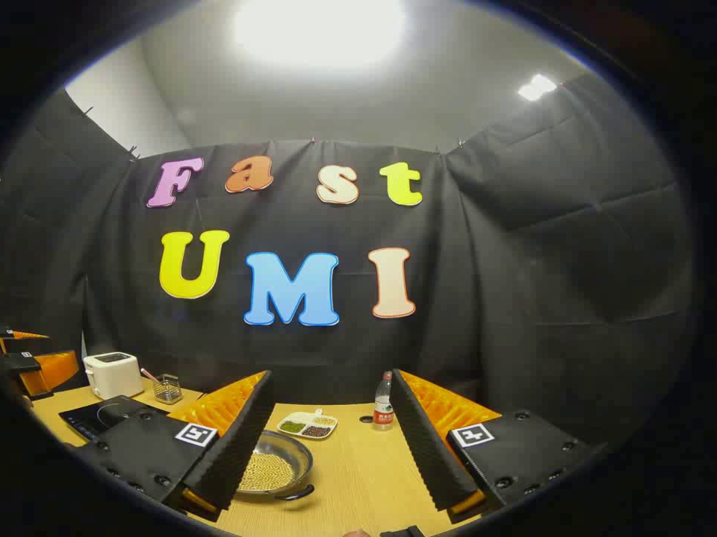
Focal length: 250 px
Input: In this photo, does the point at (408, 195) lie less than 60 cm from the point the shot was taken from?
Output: No.
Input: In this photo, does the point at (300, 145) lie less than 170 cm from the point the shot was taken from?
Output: Yes.
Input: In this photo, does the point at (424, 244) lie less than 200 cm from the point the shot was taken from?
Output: Yes.
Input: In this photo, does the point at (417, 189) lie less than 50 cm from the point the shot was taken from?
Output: No.
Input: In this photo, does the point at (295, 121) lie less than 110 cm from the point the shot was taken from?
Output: No.
